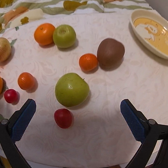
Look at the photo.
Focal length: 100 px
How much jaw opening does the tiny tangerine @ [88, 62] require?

3.5 cm.

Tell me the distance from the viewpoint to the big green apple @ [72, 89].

14.2 cm.

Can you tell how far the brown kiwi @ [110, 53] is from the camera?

17.1 cm.

